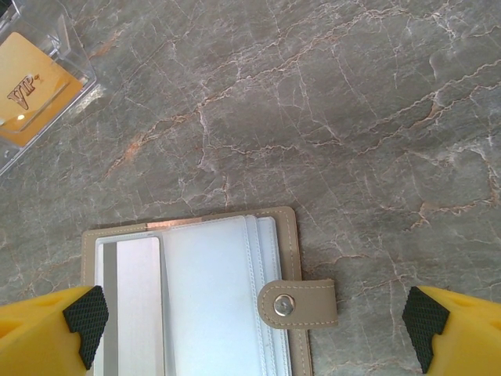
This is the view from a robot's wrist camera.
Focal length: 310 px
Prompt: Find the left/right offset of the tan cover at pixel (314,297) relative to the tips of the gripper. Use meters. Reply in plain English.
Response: Measured sideways from the fingers, the position of the tan cover at pixel (314,297) is 0.028 m to the right.

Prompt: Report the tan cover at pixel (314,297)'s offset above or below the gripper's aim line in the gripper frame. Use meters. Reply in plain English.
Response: The gripper's vertical error to the tan cover at pixel (314,297), expressed in its own frame, is 0.039 m down.

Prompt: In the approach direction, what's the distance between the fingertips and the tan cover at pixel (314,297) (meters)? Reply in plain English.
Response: Ignoring sideways offset, the tan cover at pixel (314,297) is ahead of the fingertips along the approach axis by 0.039 m.

